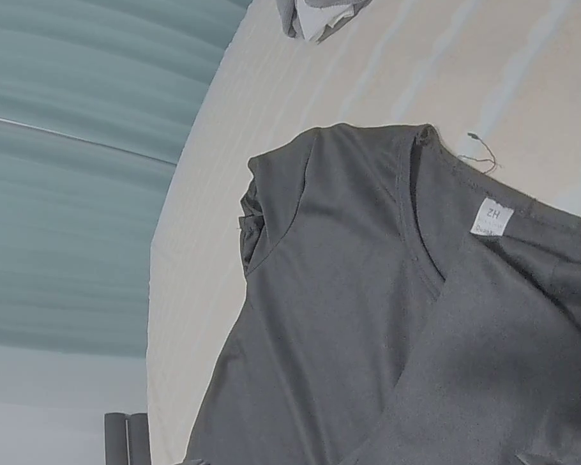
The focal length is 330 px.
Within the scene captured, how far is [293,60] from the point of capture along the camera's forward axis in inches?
19.31

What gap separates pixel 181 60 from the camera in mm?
1422

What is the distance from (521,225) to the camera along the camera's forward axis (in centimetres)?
13.9

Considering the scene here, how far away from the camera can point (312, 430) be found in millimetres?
227

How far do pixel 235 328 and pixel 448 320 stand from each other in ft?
0.979

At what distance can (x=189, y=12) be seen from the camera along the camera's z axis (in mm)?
1317

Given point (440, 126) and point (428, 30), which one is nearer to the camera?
point (440, 126)

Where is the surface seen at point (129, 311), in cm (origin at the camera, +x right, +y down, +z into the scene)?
(-116.3, 51.5, 224.8)

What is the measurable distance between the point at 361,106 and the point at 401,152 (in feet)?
0.316

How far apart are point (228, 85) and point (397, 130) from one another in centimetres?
79.3

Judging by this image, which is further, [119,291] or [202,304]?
[119,291]

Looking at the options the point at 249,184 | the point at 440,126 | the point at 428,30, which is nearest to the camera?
the point at 440,126

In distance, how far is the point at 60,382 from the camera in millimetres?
2024

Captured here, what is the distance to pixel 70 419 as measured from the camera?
6.170 feet

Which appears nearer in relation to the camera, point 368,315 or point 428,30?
point 368,315

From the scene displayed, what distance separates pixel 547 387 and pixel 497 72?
0.184 m

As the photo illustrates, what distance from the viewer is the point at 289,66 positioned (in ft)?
1.618

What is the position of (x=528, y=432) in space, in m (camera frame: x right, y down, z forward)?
(0.097, 0.080, 0.096)

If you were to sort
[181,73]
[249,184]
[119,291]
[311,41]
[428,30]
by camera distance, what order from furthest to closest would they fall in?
[119,291], [181,73], [249,184], [311,41], [428,30]

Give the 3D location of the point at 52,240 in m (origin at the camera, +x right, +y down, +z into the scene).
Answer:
(-1.385, -0.008, 1.770)

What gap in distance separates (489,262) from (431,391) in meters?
0.072

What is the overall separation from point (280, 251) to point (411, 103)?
0.608ft

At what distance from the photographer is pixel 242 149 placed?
58.8 centimetres
